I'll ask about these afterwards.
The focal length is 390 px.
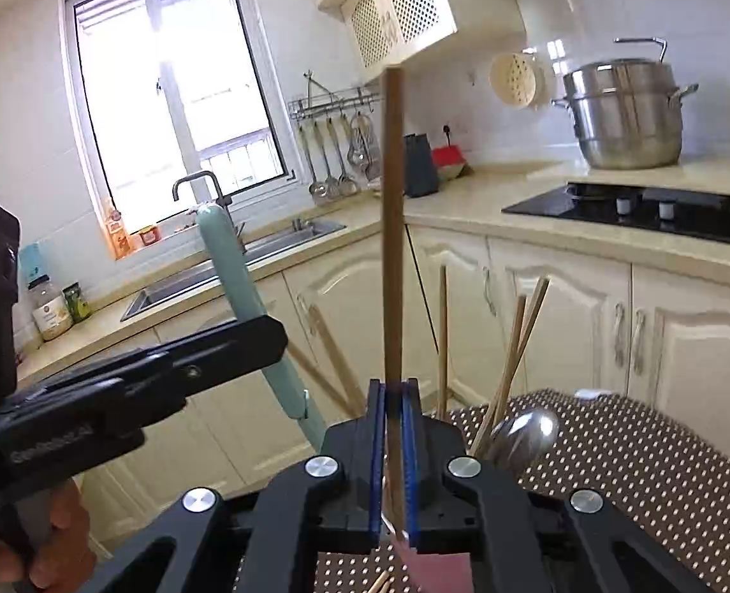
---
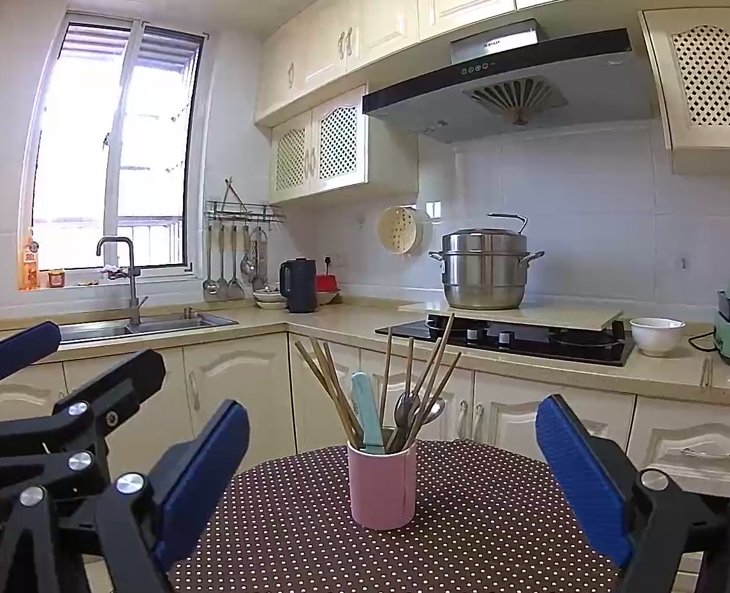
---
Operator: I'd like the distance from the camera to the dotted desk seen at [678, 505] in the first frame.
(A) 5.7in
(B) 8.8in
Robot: B
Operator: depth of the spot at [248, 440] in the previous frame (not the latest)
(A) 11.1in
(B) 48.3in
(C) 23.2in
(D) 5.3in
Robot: B
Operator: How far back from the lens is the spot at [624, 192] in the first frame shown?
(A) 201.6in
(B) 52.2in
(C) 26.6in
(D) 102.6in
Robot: C
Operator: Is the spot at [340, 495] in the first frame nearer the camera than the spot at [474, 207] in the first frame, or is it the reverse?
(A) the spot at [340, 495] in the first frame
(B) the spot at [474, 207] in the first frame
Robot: A
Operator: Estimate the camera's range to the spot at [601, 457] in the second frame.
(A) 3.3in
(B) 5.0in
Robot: A
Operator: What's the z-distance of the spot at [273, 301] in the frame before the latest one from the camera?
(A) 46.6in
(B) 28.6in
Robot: A
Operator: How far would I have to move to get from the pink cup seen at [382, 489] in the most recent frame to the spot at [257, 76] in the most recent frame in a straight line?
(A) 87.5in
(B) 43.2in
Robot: A
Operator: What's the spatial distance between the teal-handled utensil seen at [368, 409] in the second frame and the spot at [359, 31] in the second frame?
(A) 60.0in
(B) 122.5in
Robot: A
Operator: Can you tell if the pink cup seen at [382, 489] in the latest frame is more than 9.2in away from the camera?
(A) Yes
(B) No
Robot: A
